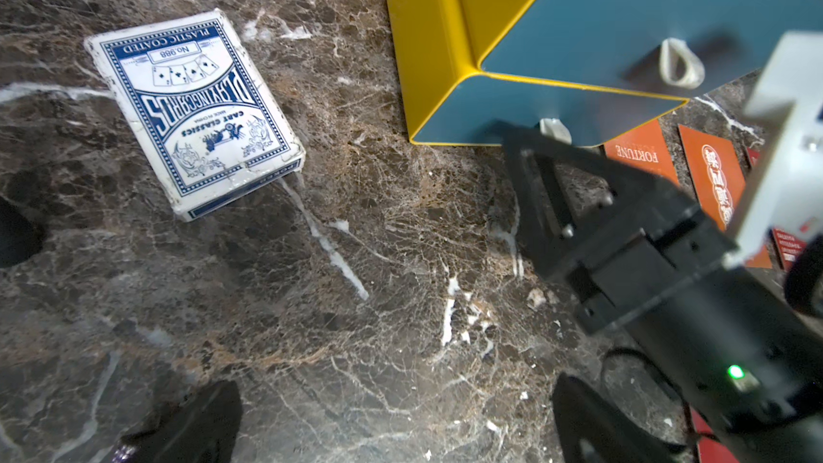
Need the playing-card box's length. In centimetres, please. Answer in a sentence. In real life, the playing-card box is about 9.4 cm long.
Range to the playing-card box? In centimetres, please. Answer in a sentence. Relative to the camera, the playing-card box sits at a depth of 16.0 cm.
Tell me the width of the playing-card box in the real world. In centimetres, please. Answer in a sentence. The real width of the playing-card box is roughly 6.6 cm.
